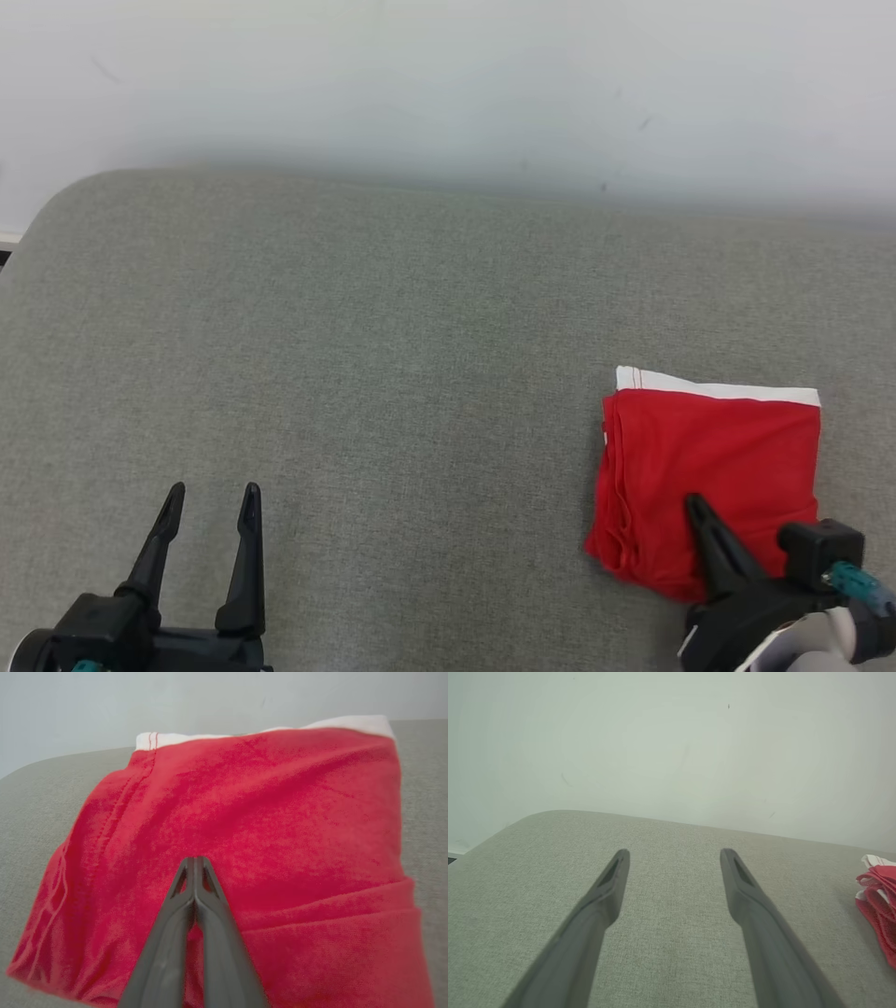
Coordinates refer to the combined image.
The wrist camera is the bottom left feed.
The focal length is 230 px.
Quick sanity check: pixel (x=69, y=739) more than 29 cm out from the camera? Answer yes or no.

yes

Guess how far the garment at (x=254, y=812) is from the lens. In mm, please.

127 mm

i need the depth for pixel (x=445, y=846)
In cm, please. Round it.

13 cm

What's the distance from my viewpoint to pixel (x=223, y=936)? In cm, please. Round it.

7 cm

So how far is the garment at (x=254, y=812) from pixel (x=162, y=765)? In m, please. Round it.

0.06 m

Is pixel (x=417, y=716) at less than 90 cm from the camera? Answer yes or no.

yes

